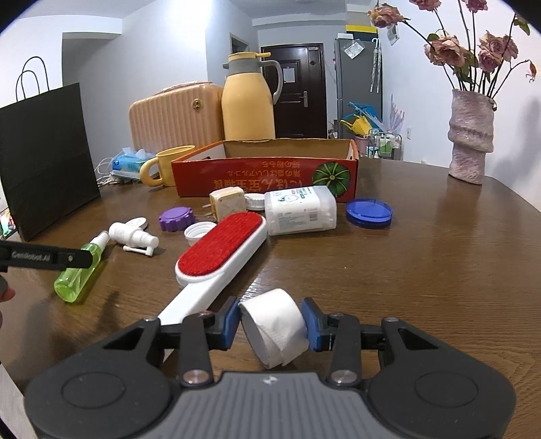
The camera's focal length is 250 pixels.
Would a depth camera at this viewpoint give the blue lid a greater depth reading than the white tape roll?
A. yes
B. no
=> A
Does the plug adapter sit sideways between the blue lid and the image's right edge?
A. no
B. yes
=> A
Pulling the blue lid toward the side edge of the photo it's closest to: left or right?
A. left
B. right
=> B
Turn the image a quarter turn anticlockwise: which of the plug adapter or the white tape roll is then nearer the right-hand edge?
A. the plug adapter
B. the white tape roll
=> B
